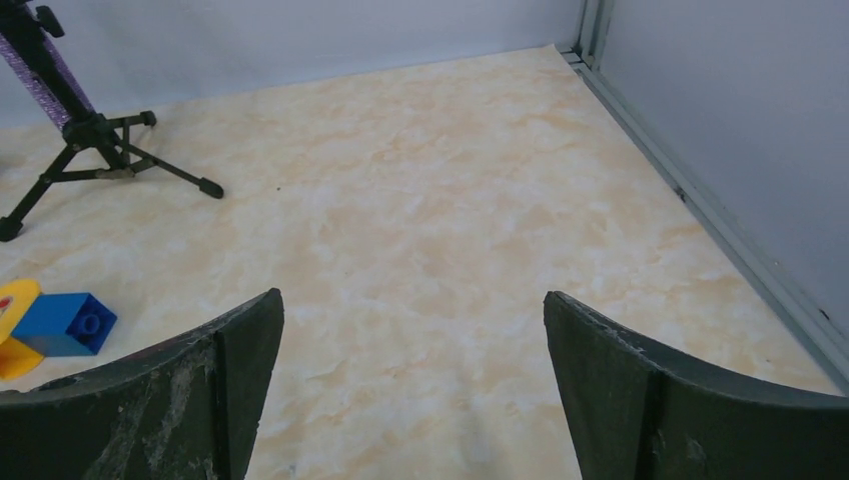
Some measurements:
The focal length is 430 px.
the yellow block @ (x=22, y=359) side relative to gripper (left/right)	Left
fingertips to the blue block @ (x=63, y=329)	264 millimeters
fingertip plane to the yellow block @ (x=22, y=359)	49 millimeters
